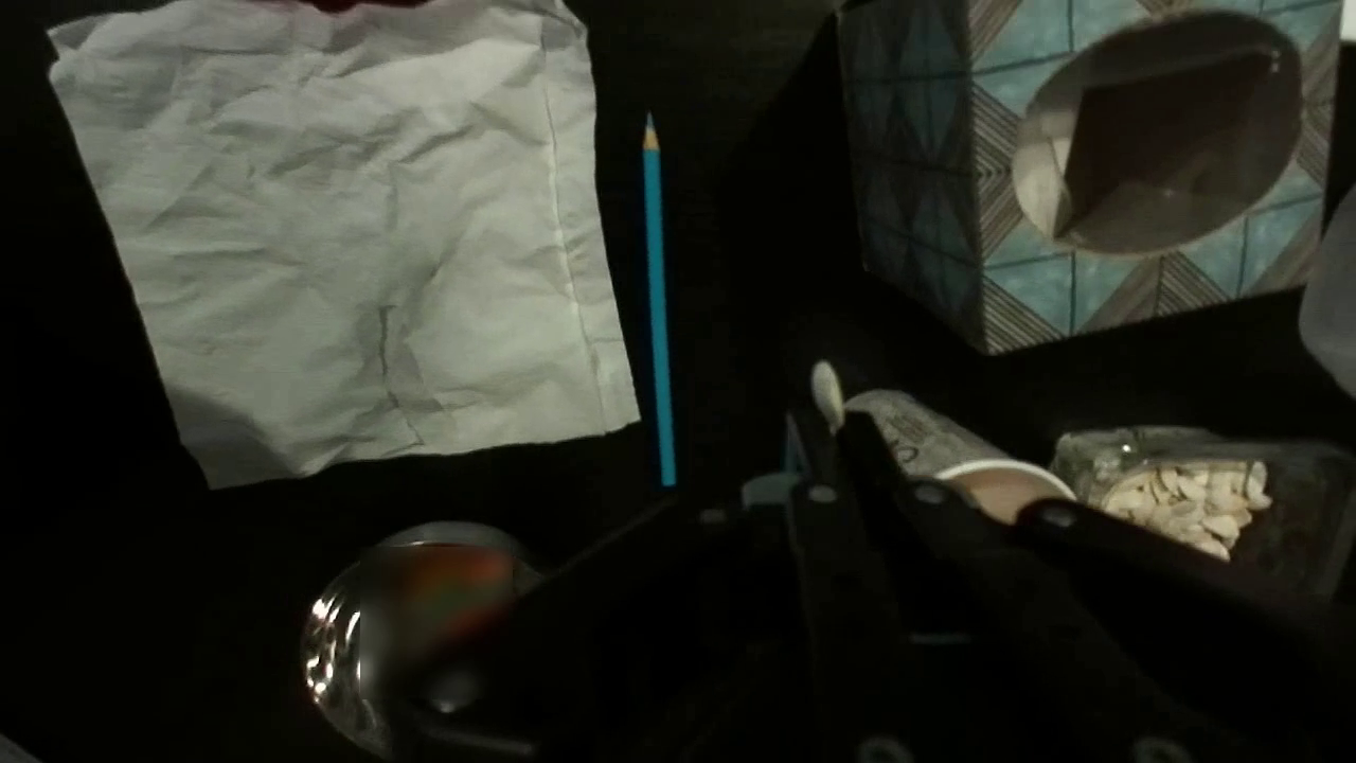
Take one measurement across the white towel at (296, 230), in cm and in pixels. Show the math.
Physical size ≈ 20.1 cm
Edge pixels: (118, 254), (595, 190)
Apparent size = sqrt((595 - 118)^2 + (254 - 190)^2) = 481 px
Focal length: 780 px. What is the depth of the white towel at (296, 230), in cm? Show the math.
Distance = focal length * physical size / apparent size = 780 * 20.1 / 481 = 32.6 cm
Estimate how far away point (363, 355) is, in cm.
34.7
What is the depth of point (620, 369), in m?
0.368
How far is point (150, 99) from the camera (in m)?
0.306
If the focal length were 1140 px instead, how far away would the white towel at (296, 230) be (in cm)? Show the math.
Distance = focal length * physical size / apparent size = 1140 * 20.1 / 481 = 47.6 cm
